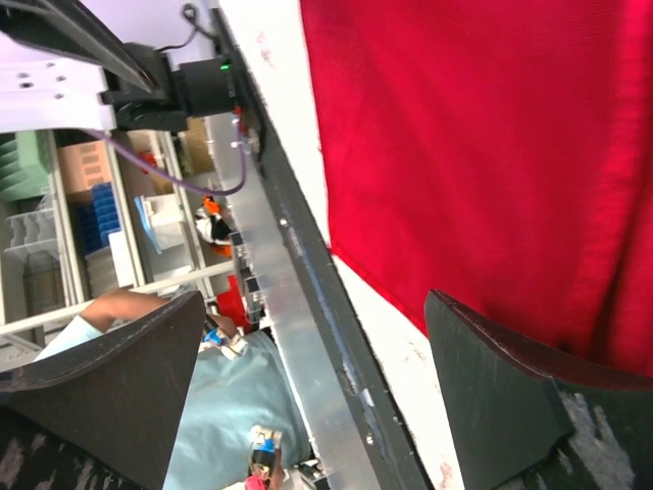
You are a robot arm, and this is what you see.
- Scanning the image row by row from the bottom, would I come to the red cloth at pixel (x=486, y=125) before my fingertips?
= no
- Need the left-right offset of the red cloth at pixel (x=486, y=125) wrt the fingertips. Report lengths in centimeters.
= right by 5.8
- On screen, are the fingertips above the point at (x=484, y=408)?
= yes
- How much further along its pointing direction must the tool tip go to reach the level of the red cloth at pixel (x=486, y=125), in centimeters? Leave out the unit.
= 3.4
